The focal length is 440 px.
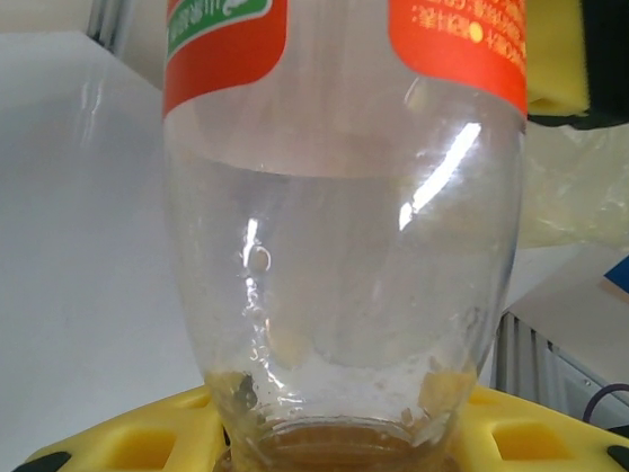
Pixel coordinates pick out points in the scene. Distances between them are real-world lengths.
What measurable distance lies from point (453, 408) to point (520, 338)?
1.954 feet

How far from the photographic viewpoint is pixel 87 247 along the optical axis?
374 mm

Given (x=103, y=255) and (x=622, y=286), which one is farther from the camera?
(x=622, y=286)

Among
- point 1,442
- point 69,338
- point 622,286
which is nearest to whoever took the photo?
point 1,442

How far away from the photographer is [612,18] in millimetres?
147

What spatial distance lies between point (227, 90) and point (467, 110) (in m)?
0.037

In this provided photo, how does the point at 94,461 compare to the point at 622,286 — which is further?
the point at 622,286

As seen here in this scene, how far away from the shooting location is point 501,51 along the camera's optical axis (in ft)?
0.228

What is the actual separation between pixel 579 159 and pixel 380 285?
0.662 ft

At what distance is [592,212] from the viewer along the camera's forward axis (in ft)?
0.727

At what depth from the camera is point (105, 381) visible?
30.3cm

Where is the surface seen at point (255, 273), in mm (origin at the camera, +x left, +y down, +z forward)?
(9, 6, 70)

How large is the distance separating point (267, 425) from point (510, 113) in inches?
2.49

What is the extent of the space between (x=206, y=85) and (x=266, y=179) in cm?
1.8

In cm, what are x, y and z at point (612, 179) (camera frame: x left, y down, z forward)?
(-15.2, -2.9, 21.9)

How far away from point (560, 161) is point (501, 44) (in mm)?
180

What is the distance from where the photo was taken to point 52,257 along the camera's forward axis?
1.155 ft

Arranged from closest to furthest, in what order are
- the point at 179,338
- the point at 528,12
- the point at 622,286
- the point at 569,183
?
the point at 528,12 < the point at 569,183 < the point at 179,338 < the point at 622,286

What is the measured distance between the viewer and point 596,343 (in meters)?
0.598

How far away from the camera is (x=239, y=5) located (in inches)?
2.58

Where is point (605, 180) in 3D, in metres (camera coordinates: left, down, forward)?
(-0.149, -0.028, 0.220)

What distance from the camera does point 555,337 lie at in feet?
2.033

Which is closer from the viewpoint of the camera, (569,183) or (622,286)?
(569,183)
